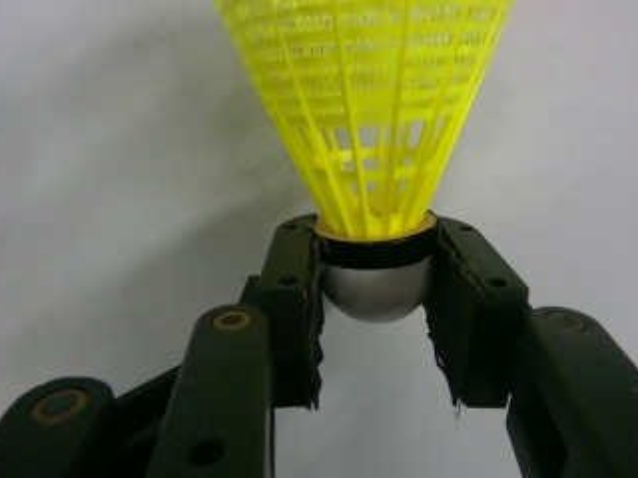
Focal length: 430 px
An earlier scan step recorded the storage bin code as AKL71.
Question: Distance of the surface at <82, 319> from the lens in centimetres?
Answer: Around 12.2 centimetres.

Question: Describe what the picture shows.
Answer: A black two-fingered gripper holds a yellow shuttlecock by its rounded grey base against a plain pale background.

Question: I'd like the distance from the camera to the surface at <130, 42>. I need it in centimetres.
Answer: I'd estimate 12.1 centimetres.

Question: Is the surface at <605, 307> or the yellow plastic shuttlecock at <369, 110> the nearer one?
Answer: The yellow plastic shuttlecock at <369, 110>, by the look of it.

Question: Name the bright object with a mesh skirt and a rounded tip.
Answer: a shuttlecock

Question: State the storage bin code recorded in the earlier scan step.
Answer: AKL71

